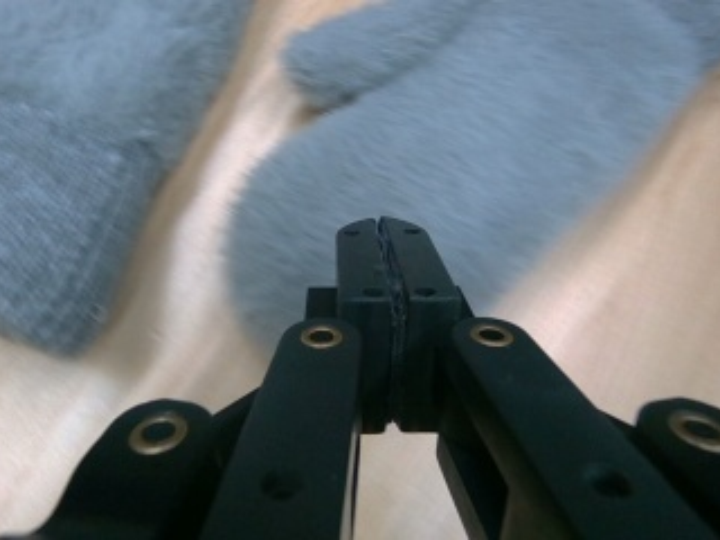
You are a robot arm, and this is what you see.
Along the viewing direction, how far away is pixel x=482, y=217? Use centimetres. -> About 14.9 centimetres
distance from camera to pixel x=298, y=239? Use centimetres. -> About 13.2 centimetres
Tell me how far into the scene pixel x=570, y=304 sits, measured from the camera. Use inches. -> About 6.2 inches
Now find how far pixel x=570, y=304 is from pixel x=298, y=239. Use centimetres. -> About 9.0 centimetres
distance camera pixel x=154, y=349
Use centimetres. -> About 14.0 centimetres
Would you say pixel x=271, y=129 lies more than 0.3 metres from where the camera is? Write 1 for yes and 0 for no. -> 0
